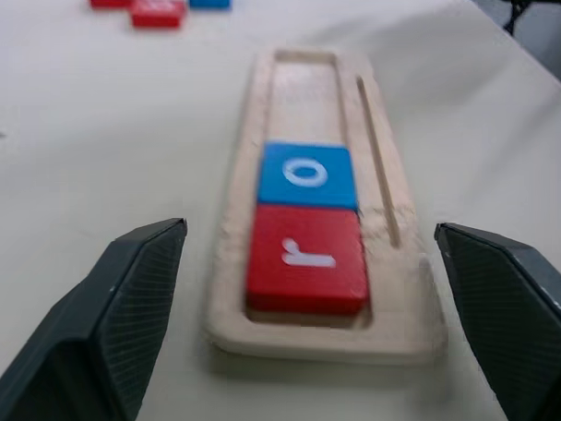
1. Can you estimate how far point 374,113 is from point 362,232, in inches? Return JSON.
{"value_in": 2.5}
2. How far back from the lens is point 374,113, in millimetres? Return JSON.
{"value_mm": 145}
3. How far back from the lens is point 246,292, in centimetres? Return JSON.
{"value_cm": 8.4}
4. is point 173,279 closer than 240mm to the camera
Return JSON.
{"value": true}
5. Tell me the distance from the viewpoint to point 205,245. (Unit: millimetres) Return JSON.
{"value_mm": 104}
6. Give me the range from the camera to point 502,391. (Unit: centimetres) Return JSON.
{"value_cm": 7.3}
